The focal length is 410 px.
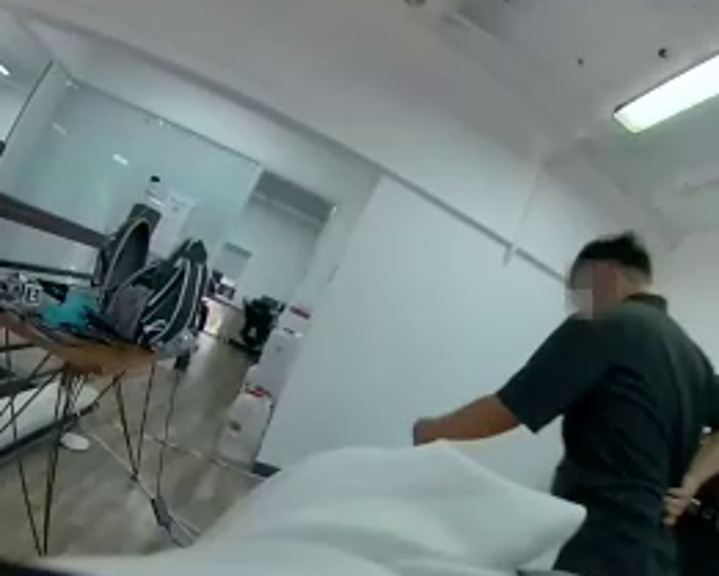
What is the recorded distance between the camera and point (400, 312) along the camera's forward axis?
274.4 centimetres

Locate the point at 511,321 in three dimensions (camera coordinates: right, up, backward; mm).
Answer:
(1064, -218, -2809)

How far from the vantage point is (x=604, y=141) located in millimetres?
2754

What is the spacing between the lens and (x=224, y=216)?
4.230 meters

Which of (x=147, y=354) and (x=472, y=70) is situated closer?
(x=147, y=354)

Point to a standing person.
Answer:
(632, 425)

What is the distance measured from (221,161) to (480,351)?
3.112 m

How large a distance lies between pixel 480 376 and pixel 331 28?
2560 mm

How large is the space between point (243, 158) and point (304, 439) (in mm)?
2849

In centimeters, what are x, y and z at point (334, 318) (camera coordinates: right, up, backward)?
(-16.1, -19.1, -271.6)

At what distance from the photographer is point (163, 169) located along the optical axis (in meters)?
4.163

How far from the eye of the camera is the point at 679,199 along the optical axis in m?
2.662

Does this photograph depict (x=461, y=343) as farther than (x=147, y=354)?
Yes

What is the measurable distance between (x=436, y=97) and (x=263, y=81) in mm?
1104

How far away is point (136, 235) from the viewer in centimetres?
155.7

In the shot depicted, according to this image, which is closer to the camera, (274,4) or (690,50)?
(690,50)

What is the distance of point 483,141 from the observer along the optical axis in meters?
2.756

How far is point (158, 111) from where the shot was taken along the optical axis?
13.263ft
